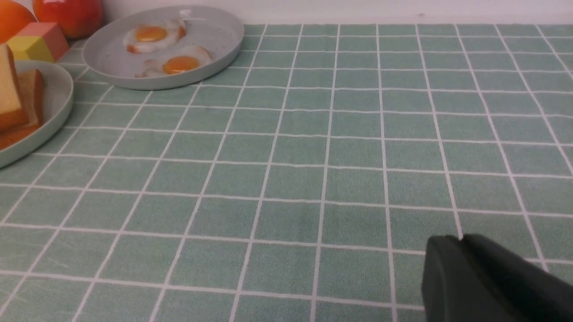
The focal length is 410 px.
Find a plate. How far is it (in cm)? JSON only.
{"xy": [215, 28], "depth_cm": 52.8}
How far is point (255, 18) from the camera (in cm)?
55.6
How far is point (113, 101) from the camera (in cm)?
43.2
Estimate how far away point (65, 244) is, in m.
0.293
